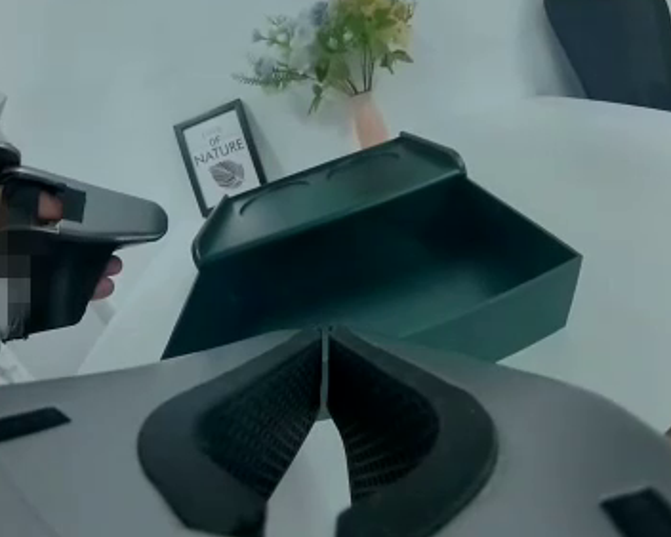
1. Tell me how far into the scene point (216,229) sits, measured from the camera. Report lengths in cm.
About 26.8 centimetres from the camera.
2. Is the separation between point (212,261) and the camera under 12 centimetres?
no
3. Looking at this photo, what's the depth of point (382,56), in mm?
About 358 millimetres.
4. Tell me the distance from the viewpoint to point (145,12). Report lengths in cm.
Roughly 34.8 centimetres from the viewpoint.
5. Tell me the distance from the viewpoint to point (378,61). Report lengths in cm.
Close to 37.8 centimetres.
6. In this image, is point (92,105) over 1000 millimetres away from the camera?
no
